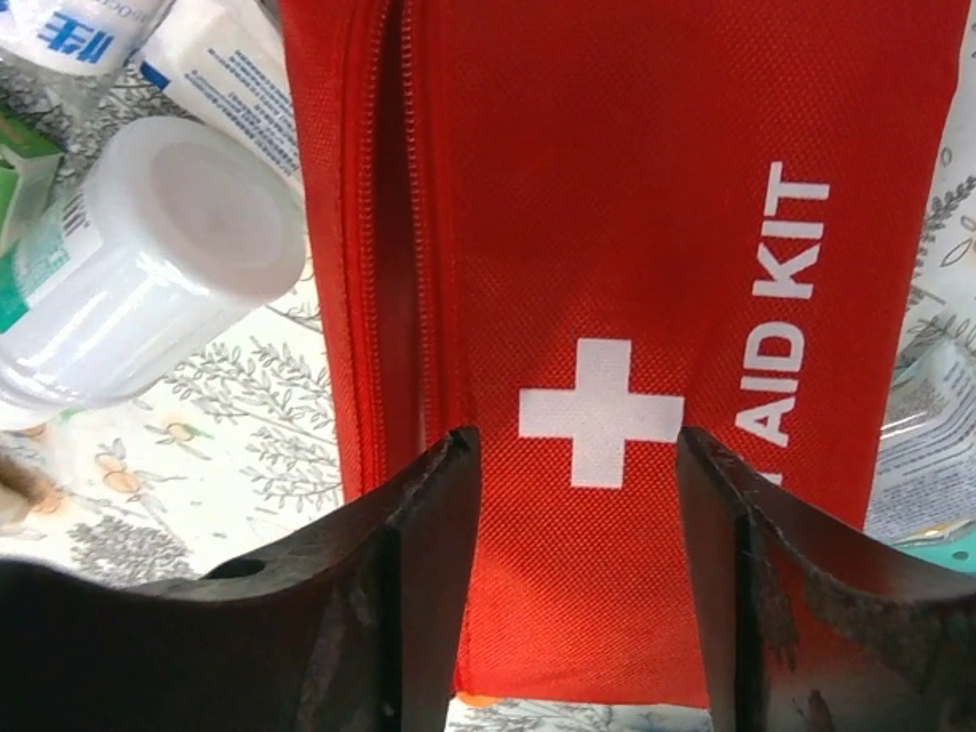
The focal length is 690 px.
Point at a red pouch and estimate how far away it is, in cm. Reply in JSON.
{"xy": [618, 147], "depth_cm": 13.5}
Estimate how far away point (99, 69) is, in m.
0.14
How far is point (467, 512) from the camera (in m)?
0.13
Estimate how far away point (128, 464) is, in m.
0.24
